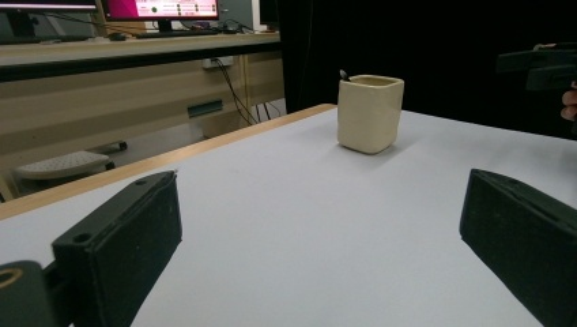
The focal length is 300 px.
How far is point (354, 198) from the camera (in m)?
0.357
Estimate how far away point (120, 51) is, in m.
1.231
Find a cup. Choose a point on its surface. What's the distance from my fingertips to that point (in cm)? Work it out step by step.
Where the fingertips would meet: at (313, 183), depth ~ 11.4 cm
Cup: at (369, 104), depth ~ 42.9 cm
Ahead = object depth - fingertip depth = 42.9 - 11.4 = 31.5 cm
Right of the fingertips ~ 10.7 cm
Down from the fingertips ~ -9.4 cm
Distance = sqrt(ahead**2 + right**2 + down**2) = sqrt(31.5**2 + 10.7**2 + (-9.4)**2) = 34.6 cm
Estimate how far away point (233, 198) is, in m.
0.364
